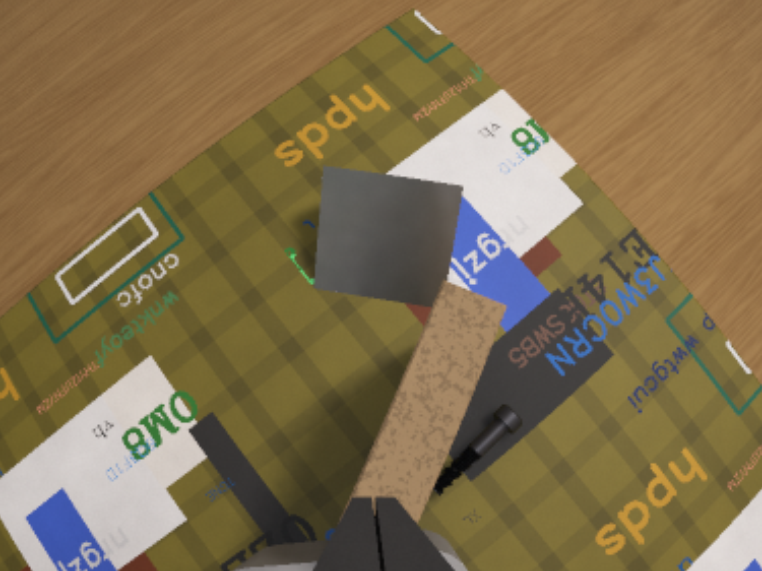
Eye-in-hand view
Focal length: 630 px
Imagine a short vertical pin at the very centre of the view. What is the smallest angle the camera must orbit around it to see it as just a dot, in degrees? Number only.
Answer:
15
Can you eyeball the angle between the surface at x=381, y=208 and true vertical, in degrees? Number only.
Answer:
50
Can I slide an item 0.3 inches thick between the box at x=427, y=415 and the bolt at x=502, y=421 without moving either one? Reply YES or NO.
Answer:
NO.
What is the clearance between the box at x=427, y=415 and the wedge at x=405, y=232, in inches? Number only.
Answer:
0.6
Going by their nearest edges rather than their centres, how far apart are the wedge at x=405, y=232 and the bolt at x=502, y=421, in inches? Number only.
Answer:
2.0
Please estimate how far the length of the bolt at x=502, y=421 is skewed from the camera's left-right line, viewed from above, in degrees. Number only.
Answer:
43
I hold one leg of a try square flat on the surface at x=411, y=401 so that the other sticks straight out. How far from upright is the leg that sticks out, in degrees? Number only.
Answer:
0
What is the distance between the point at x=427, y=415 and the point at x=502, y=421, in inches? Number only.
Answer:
3.7
